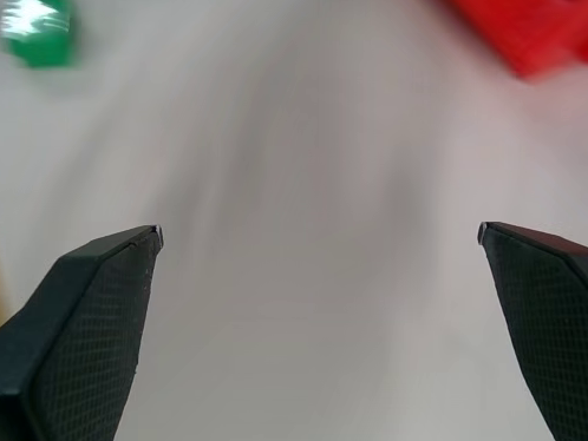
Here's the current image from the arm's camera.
The surface at (85, 132) sits 190 mm from the camera.
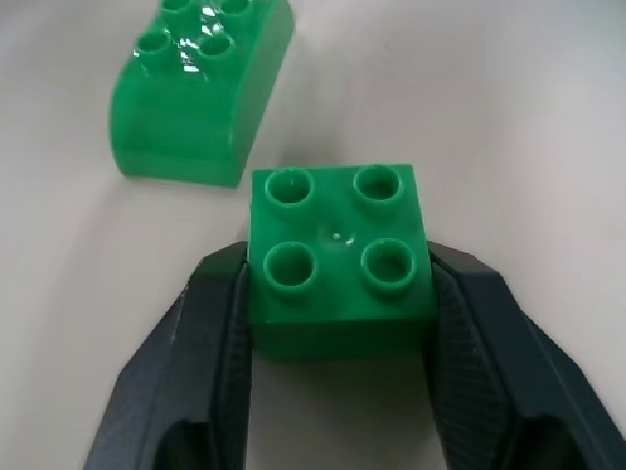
The surface at (145, 85) sits 113 mm from the camera.
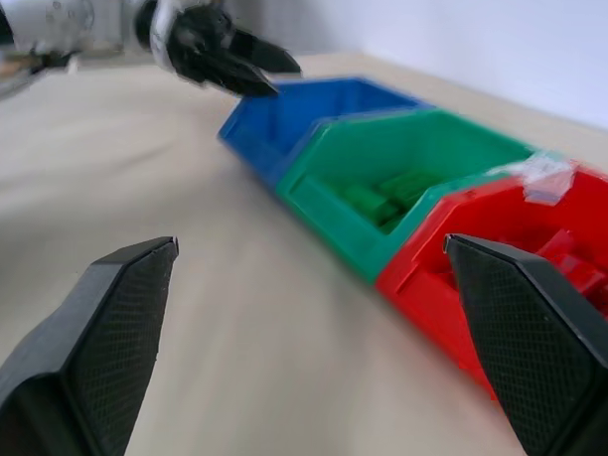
The surface at (435, 121) sits 358 mm from the camera.
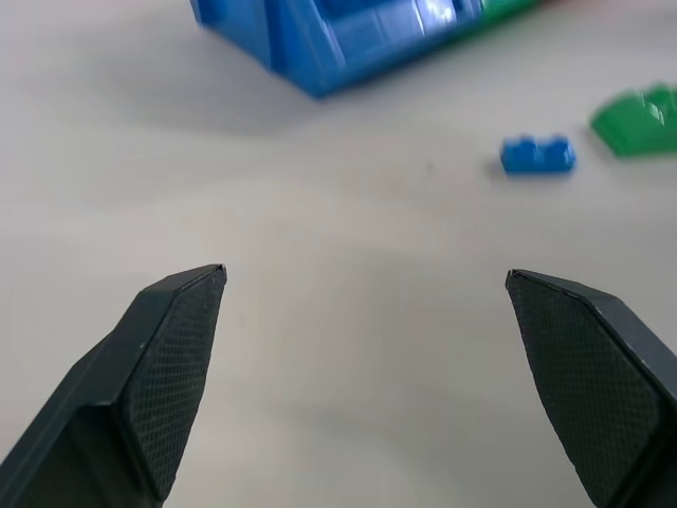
The surface at (641, 96) sits 215 mm from the camera.
